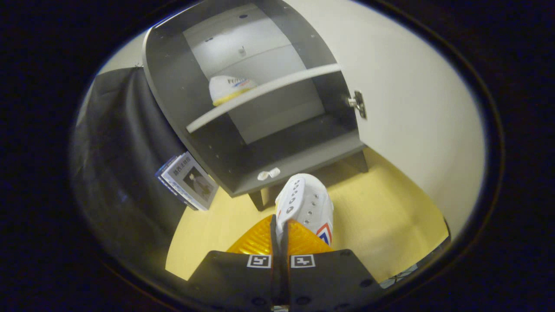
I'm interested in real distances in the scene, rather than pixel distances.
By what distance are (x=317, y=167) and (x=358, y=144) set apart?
0.383 ft

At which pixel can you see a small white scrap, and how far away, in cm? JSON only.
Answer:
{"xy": [266, 174], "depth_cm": 33.6}

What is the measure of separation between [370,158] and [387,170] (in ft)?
0.264

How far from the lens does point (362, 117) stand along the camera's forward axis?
234 millimetres

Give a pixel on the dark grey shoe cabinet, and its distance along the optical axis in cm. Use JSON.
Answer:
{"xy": [173, 99], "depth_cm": 19.3}

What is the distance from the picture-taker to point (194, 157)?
23.6 centimetres

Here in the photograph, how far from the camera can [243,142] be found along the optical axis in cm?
52.5

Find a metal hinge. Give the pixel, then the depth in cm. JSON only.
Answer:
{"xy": [357, 102], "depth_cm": 22.0}

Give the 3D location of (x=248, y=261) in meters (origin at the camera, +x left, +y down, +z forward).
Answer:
(0.019, 0.066, 0.061)

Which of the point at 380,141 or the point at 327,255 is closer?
the point at 327,255

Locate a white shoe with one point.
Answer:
[306, 204]

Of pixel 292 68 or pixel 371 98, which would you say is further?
pixel 292 68

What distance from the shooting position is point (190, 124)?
0.722ft

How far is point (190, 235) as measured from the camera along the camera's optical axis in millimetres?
409

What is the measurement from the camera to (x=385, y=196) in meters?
0.279

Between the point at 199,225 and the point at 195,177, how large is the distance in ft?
0.752

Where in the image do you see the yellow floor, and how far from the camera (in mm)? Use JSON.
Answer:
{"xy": [381, 225], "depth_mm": 225}

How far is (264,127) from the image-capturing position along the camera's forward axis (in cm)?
52.7

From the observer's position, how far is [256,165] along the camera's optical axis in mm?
385

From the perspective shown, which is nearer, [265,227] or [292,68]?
[265,227]

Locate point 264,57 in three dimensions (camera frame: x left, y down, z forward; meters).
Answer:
(0.058, -0.403, 0.353)

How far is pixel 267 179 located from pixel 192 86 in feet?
1.129
